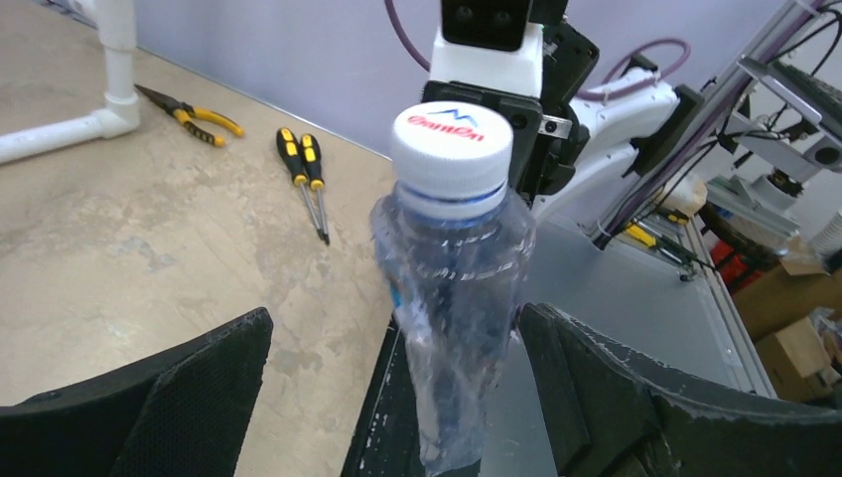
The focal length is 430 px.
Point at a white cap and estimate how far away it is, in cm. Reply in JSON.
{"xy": [451, 136], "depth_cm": 10.1}
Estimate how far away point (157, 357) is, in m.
0.095
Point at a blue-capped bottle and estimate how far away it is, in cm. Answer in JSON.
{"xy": [451, 221], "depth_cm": 10.4}
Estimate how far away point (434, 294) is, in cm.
11.2
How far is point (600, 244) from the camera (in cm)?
76.4
